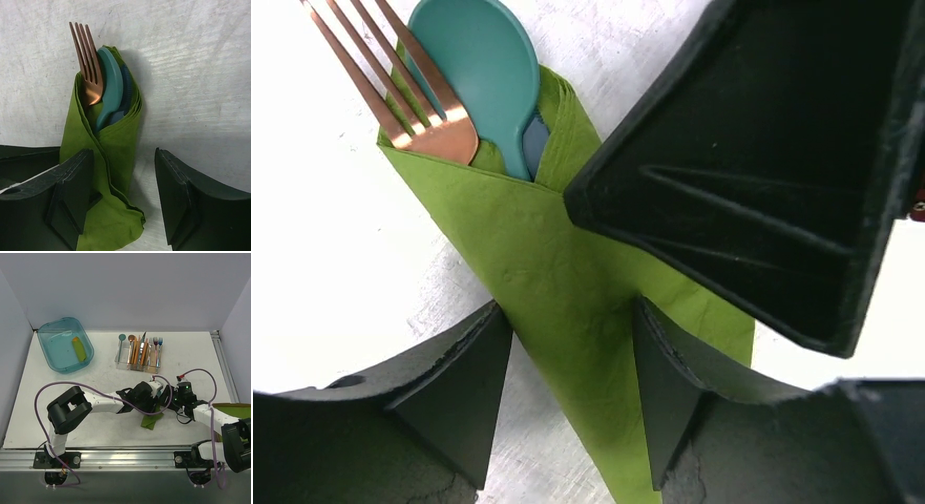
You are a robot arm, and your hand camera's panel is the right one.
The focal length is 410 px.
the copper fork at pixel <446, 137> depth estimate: 13.1 centimeters
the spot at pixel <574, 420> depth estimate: 15.0 centimeters
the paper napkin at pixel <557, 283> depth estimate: 13.5 centimeters
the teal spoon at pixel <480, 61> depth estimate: 12.6 centimeters
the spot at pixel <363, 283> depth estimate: 13.9 centimeters
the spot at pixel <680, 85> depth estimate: 7.5 centimeters
